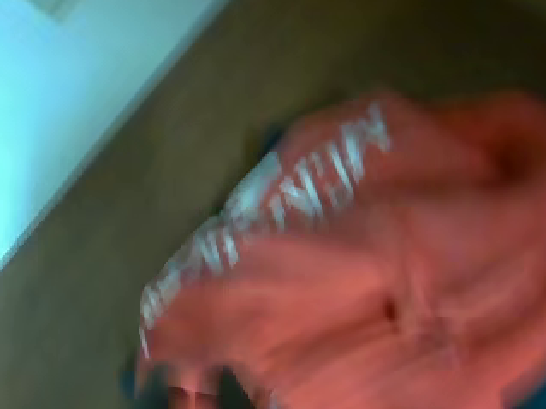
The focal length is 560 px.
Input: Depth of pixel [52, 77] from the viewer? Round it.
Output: about 0.48 m
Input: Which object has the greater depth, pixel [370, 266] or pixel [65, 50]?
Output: pixel [65, 50]
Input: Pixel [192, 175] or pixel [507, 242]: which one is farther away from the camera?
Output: pixel [192, 175]
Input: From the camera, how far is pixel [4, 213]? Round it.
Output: about 0.54 m
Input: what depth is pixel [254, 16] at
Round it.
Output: about 0.52 m
